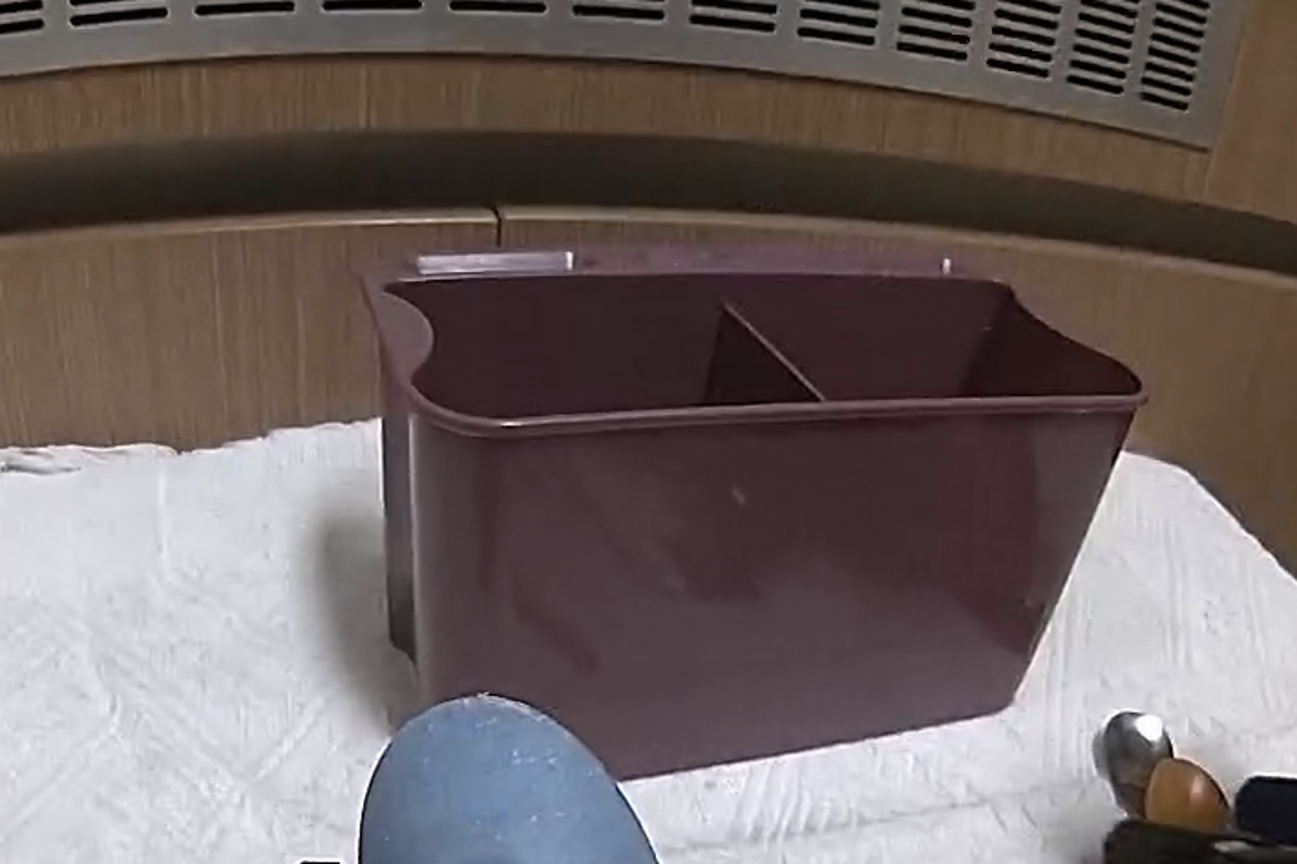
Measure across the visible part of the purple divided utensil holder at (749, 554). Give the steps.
True size ≈ 12.7 cm
Opposite edges: (752, 760), (760, 271)
Apparent size = √((760 - 752)² + (760 - 271)²) = 489 px
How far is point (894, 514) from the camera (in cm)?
24.0
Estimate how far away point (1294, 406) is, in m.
0.447
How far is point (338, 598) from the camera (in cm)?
31.7
